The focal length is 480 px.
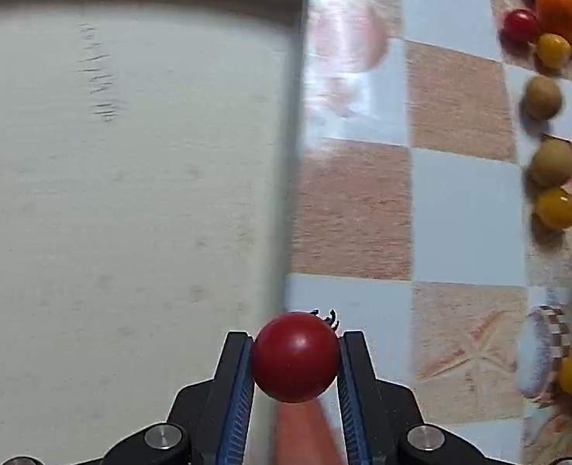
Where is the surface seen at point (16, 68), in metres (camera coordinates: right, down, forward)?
(-0.140, -0.084, 0.209)

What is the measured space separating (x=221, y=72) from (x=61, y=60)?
84 mm

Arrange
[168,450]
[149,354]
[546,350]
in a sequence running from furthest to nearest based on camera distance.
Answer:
1. [546,350]
2. [149,354]
3. [168,450]

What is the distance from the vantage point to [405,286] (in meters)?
0.212

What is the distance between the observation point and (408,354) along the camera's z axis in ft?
0.672

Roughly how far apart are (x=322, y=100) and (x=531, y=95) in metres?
0.117

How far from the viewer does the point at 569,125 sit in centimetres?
24.7

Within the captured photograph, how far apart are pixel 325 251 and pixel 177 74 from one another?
0.362ft

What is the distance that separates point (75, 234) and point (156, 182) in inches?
1.68

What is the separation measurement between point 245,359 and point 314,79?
0.543ft

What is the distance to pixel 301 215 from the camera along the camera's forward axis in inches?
8.47

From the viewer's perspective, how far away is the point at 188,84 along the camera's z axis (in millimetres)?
219

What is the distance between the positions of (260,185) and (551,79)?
7.71 inches

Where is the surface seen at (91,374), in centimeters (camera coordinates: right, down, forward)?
(-8.1, 6.0, 18.2)

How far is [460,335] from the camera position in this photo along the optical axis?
0.209 meters

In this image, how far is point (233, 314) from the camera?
0.198 m

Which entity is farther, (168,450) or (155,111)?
(155,111)

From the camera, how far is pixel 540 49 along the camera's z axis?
247mm

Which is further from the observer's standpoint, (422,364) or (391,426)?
(422,364)

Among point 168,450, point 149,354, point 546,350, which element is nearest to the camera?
point 168,450

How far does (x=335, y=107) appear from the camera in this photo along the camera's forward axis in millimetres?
230

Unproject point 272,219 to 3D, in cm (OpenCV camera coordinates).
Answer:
(-0.6, -0.6, 21.0)

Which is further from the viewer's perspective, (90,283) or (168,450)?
(90,283)
